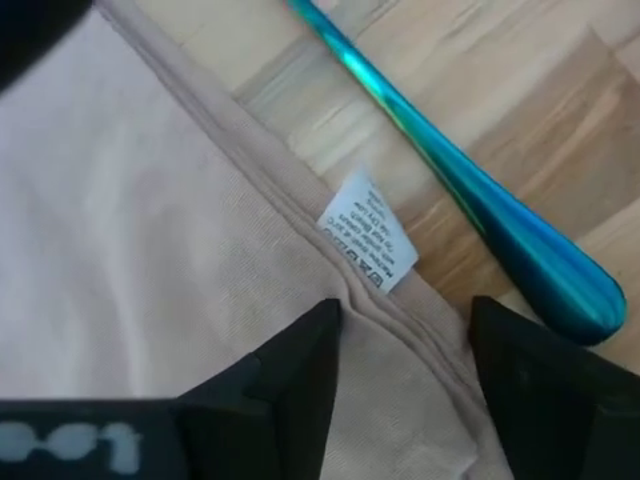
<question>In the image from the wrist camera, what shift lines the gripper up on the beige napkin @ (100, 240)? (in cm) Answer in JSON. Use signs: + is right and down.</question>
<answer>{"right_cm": -8.6, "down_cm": -1.5}</answer>
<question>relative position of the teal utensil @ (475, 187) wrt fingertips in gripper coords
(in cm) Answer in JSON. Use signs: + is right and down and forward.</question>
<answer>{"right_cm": 1.4, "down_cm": -3.4, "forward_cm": 0.0}</answer>
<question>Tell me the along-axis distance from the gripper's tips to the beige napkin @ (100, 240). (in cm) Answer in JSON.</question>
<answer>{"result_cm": 1.6}</answer>
